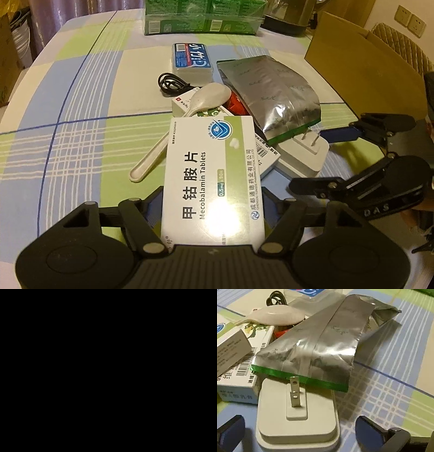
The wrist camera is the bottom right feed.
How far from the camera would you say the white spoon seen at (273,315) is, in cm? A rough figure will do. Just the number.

22

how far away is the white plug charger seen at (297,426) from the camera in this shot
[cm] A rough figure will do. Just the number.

14

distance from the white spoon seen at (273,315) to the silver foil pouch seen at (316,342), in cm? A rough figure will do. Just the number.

9

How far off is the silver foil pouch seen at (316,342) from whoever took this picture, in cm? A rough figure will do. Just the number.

16

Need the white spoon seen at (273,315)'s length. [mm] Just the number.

68

